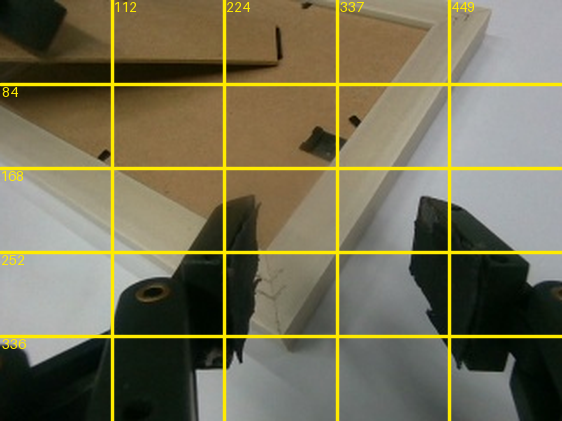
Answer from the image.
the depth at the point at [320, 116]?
about 179 millimetres
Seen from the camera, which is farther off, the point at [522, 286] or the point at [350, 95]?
the point at [350, 95]
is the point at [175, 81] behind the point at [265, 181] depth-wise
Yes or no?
yes
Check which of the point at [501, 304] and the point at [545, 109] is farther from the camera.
the point at [545, 109]
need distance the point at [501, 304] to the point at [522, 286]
about 5 millimetres
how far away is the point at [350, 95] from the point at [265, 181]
about 63 millimetres
